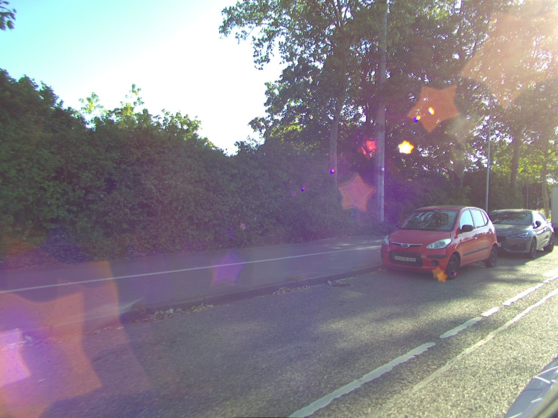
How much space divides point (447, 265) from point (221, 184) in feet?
19.7

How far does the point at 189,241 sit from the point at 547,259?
398 inches

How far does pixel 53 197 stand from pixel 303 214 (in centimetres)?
754

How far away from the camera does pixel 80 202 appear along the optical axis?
7.62 metres

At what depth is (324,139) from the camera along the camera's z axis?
54.8 feet

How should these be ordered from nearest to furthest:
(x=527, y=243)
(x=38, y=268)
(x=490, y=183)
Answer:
(x=38, y=268)
(x=527, y=243)
(x=490, y=183)

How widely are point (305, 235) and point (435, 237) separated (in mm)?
5309

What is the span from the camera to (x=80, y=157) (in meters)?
7.58

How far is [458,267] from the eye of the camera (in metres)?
7.50

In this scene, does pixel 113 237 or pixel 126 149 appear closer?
pixel 113 237

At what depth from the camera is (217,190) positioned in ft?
32.5

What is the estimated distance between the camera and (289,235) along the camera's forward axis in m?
11.4

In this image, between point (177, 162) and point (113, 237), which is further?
point (177, 162)

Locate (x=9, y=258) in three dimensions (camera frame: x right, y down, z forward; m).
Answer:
(-5.14, 0.92, 6.45)

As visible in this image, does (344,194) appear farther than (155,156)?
Yes

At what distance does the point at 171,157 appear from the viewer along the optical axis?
9125 millimetres

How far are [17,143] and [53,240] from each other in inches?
99.9

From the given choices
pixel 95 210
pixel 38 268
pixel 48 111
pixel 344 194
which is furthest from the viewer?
pixel 344 194

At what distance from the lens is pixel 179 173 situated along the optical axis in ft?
30.0

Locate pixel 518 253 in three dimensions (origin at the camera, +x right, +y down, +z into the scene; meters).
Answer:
(7.47, 1.35, 11.10)

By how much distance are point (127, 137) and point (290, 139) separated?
9853 mm

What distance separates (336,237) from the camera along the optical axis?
510 inches

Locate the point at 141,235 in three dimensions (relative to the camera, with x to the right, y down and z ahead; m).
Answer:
(-3.34, 0.63, 8.30)
